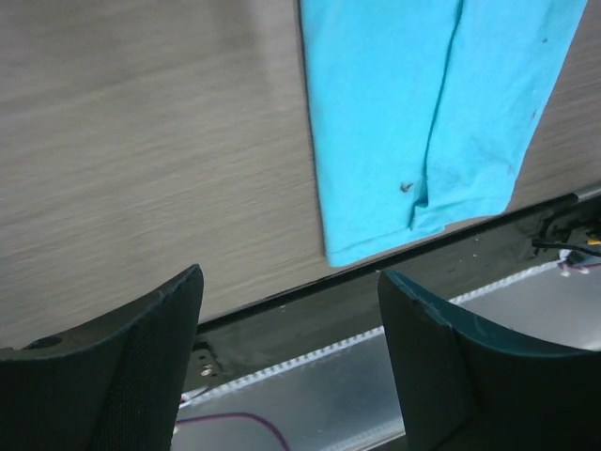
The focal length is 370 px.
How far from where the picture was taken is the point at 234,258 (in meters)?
0.319

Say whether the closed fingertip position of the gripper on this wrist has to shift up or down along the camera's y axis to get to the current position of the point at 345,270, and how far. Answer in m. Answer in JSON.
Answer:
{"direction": "down", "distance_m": 0.025}

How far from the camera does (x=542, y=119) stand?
1.079ft

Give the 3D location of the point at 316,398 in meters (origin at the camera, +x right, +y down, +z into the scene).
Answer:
(0.023, 0.251, 0.539)

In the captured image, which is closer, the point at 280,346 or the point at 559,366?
the point at 559,366

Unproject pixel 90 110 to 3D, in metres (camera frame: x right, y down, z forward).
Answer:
(-0.122, -0.068, 0.211)

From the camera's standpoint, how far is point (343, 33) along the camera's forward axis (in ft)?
0.739

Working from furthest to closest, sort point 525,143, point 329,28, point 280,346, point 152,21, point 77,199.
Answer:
point 280,346 > point 525,143 > point 77,199 > point 329,28 > point 152,21

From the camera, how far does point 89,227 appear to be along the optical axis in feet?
0.846

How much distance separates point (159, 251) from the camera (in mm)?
289

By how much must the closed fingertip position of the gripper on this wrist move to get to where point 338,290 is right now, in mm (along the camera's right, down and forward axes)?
(43, 49, 242)

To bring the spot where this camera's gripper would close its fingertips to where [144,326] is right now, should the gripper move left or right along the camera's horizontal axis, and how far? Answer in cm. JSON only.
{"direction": "left", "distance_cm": 3.5}

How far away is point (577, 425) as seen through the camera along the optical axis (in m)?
0.051

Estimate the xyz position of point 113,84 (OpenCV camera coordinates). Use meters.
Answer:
(-0.106, -0.081, 0.206)

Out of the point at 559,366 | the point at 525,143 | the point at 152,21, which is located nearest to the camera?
the point at 559,366

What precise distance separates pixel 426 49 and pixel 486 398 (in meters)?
0.247

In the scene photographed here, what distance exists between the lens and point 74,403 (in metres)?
0.062

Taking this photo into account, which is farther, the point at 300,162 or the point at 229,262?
the point at 229,262

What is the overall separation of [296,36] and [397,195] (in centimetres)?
16.4

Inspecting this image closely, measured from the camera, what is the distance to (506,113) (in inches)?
12.24

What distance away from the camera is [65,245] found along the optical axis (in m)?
0.260

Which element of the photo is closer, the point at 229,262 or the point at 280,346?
the point at 229,262

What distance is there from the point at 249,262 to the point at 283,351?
0.154 metres

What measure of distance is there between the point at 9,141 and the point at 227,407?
0.393 meters

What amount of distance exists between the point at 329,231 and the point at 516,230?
247 mm

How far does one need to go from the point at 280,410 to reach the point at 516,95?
47.9 cm

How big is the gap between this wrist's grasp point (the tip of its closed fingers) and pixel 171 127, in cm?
14.0
